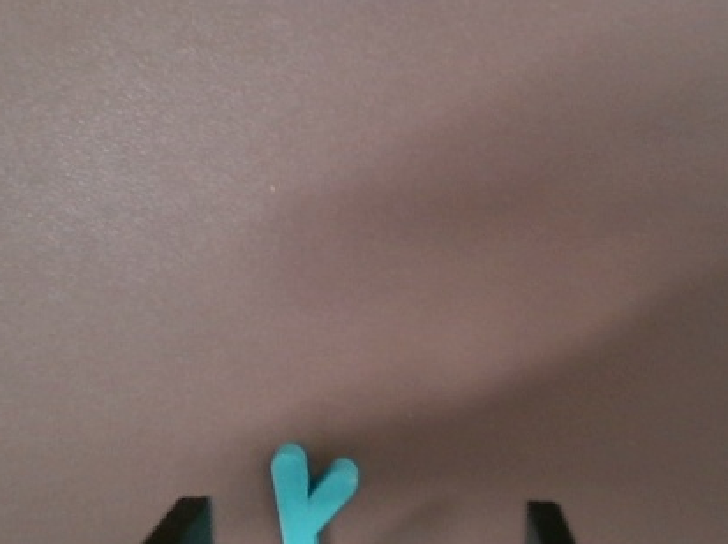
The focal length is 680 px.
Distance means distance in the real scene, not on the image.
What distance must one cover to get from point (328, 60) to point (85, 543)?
153 mm

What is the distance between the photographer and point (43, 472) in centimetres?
19.9

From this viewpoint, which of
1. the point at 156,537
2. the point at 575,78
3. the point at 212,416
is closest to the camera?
the point at 156,537

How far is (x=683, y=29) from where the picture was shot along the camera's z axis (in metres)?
0.170

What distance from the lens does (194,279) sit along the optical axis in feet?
0.617

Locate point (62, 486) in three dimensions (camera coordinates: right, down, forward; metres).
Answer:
(-0.085, 0.061, 0.199)

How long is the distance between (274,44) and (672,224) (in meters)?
0.115

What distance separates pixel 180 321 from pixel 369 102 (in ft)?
0.255

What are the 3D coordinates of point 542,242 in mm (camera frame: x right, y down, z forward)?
(48, -8, 180)

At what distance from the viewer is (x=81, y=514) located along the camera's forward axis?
20.0 centimetres

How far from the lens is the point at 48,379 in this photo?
19.5 centimetres

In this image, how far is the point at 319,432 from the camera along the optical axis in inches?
7.56

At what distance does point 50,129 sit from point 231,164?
0.048 meters

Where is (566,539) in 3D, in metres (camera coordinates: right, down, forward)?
(0.040, 0.053, 0.130)

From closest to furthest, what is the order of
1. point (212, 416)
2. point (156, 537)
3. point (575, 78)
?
point (156, 537)
point (575, 78)
point (212, 416)

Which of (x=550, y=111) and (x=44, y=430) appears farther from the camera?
(x=44, y=430)

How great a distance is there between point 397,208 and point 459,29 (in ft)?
0.159

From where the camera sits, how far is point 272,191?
183 millimetres

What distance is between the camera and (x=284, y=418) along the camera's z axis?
0.192 metres

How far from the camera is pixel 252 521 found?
0.648ft

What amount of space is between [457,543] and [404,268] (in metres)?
0.082

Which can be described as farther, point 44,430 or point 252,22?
point 44,430

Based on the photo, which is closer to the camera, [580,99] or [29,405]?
[580,99]
